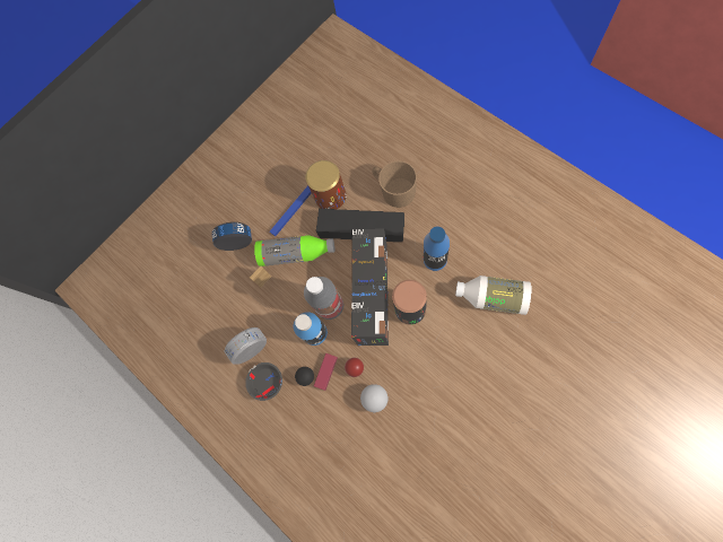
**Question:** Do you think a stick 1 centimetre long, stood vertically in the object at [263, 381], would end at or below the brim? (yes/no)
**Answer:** Yes.

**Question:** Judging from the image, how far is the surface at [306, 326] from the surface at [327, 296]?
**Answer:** About 7 centimetres.

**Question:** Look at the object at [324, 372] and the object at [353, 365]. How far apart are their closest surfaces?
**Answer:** About 2 centimetres.

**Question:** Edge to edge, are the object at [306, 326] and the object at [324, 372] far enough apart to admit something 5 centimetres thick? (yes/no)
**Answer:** No.

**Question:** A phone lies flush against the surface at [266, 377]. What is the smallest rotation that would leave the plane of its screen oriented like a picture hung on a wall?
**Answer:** About 90 deg.

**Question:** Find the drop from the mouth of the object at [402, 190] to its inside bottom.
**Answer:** About 7 centimetres.

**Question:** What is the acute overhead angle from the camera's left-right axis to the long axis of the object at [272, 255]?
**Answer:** About 5 deg.

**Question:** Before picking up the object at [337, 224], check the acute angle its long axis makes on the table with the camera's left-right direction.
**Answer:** About 6 deg.

